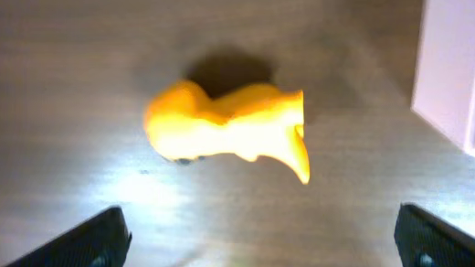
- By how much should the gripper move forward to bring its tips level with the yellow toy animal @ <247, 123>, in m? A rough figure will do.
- About 0.14 m.
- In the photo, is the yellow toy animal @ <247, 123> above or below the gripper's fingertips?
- In the photo, the yellow toy animal @ <247, 123> is above the gripper's fingertips.
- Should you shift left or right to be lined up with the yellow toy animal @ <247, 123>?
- Going by the photo, left.
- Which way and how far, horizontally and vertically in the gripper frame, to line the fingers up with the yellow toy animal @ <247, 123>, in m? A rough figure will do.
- Move the gripper 0.01 m to the left and 0.04 m down.
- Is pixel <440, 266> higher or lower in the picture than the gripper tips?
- Pixel <440, 266> is lower in the picture.
